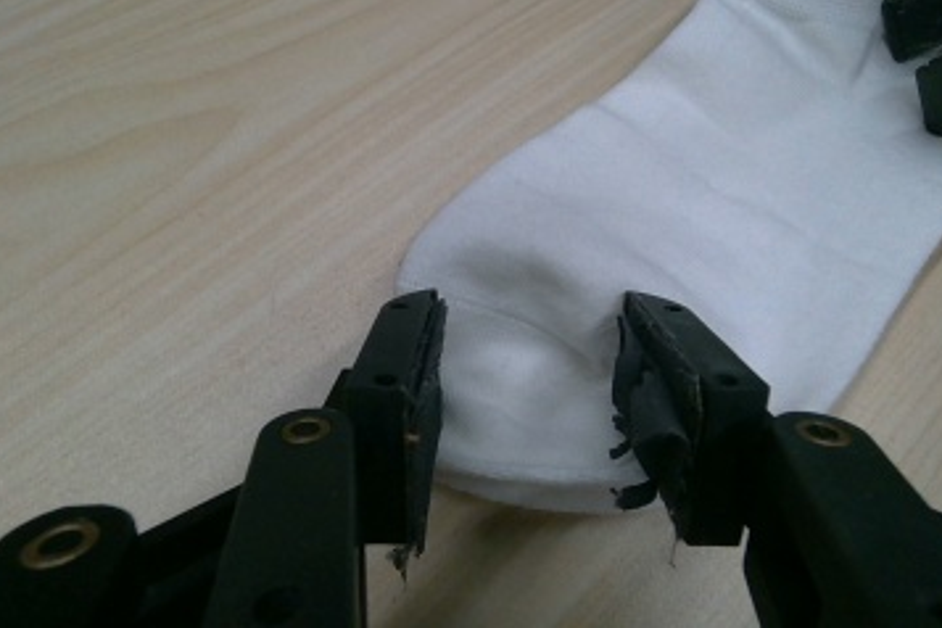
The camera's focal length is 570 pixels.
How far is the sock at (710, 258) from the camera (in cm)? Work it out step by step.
Real size ~ 8.2 cm
Edge pixels: (587, 106), (830, 405)
Apparent size = sqrt((830 - 587)**2 + (405 - 106)**2) = 385 px
Distance = focal length * real size / apparent size = 570 * 8.2 / 385 = 12.1 cm
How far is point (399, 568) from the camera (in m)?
0.10
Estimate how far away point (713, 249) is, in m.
0.12
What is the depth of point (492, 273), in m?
0.10
